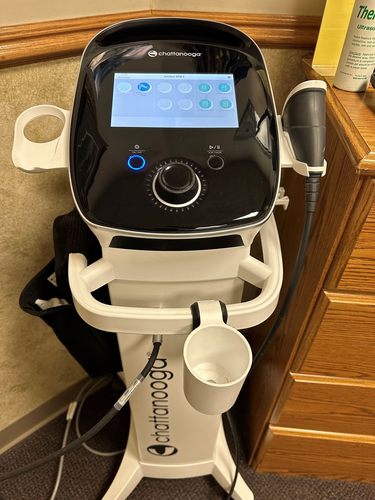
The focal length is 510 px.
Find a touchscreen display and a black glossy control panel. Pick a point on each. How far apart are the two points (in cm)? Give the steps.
Touchscreen display: pixel (174, 100), depth ~ 66.9 cm
Black glossy control panel: pixel (173, 154), depth ~ 64.0 cm
Offset across the image ~ 7.8 cm
Depth offset = 66.9 - 64.0 = 2.9 cm
Straight-line distance = sqrt(offset across the image**2 + depth offset**2) = sqrt(7.8**2 + 2.9**2) = 8.3 cm
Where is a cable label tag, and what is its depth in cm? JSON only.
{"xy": [129, 392], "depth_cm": 69.5}
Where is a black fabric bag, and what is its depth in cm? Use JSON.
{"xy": [66, 315], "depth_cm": 84.5}
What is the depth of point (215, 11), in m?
0.868
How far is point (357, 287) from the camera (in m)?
0.757
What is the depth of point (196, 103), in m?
0.668
